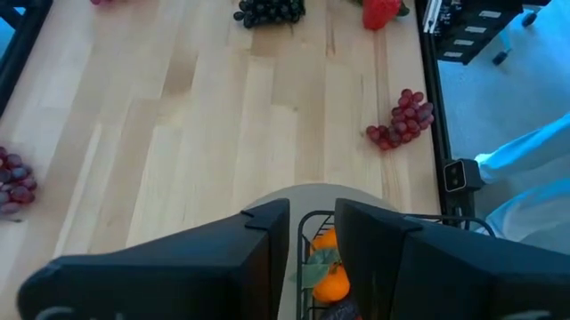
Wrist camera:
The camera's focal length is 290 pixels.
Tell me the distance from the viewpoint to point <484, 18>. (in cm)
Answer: 69.2 centimetres
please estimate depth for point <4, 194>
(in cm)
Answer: 38.2 centimetres
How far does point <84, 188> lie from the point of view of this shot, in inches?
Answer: 17.0 inches
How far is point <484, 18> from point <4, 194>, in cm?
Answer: 99.4 centimetres
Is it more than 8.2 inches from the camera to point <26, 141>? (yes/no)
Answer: Yes
